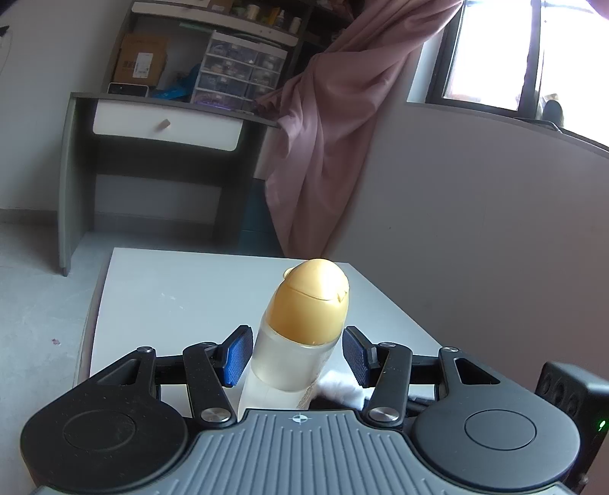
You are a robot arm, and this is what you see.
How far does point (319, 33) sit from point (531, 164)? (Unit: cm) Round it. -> 126
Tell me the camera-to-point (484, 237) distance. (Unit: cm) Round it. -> 68
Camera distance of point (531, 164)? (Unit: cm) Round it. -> 54
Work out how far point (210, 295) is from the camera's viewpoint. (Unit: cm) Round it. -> 31
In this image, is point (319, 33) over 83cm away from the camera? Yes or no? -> Yes.
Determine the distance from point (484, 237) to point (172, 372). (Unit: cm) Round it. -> 82
